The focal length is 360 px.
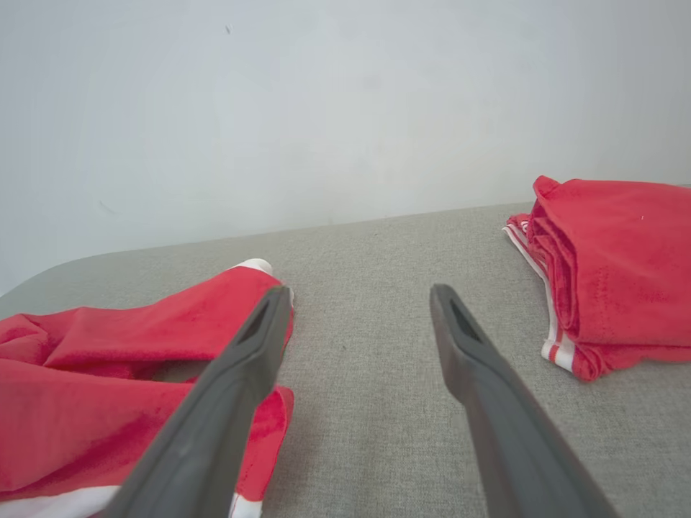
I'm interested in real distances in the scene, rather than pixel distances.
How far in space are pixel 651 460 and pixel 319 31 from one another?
546mm

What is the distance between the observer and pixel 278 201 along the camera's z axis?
0.621 metres

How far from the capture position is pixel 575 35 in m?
0.411

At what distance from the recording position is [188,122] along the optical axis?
58.6 cm

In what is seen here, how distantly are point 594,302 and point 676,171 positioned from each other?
1.488 ft

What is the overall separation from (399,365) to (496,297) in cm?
9.0

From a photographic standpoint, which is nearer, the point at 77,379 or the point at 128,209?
the point at 77,379

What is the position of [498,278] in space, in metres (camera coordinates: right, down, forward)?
(0.118, 0.015, 0.262)

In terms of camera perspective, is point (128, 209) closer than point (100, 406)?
No

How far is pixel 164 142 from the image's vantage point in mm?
615

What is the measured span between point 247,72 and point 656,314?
55.5 cm

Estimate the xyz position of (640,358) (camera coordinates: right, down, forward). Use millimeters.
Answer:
(157, 53, 168)

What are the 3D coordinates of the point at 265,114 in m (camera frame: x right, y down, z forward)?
(-0.120, -0.217, 0.553)

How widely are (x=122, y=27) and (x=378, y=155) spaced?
1.354 ft

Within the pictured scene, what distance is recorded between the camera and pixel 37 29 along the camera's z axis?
568mm

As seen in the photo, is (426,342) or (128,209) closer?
(426,342)

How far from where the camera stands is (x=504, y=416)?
63 millimetres

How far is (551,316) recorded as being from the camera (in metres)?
0.214

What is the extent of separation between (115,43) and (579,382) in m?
0.713

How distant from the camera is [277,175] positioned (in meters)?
0.598

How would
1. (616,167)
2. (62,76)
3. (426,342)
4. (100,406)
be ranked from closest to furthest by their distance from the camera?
(100,406) < (426,342) < (616,167) < (62,76)

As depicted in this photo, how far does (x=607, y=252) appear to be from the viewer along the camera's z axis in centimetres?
19.2

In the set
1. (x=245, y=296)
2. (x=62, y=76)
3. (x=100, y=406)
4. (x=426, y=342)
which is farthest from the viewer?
(x=62, y=76)
